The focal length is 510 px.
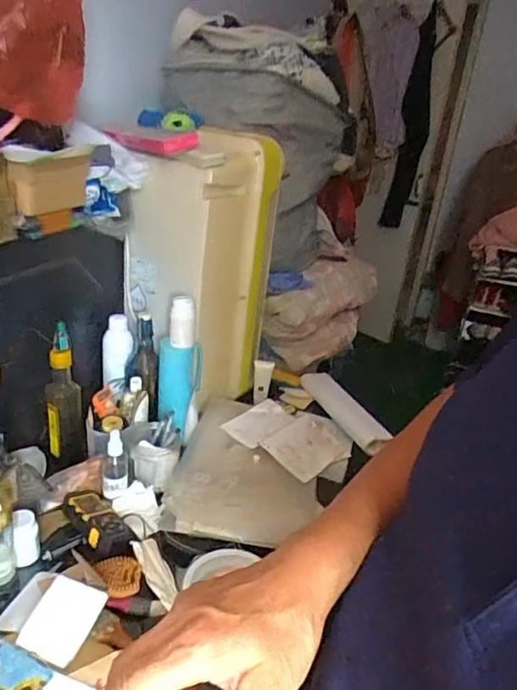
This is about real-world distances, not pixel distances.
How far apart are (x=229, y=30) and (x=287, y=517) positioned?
1065 millimetres

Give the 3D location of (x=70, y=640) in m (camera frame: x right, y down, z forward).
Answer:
(-0.224, 0.353, 0.613)

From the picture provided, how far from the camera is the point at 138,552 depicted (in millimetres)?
765

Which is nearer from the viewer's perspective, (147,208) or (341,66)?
(147,208)

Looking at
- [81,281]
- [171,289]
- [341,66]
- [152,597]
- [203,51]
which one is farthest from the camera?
[341,66]

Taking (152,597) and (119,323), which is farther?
(119,323)

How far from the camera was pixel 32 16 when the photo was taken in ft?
2.30

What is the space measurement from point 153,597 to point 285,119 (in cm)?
98.3

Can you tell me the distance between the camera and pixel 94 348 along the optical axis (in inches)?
38.97

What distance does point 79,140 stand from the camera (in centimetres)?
95.8

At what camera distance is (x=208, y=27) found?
3.771ft

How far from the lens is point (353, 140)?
1502 millimetres

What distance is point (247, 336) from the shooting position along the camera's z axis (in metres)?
1.13

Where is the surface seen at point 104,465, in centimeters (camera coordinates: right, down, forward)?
(-25.5, 20.0, 85.0)

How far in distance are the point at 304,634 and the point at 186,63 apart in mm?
1167

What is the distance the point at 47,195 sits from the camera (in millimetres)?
774

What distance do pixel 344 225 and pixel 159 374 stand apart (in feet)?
4.11

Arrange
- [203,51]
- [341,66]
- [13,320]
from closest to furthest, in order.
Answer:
[13,320], [203,51], [341,66]

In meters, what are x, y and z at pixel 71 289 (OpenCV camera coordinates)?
(-0.335, -0.100, 0.921)

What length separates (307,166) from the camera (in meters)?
1.29

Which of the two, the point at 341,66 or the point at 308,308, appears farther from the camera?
the point at 341,66

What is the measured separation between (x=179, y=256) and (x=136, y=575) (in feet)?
1.93

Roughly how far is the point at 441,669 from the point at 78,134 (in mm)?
990
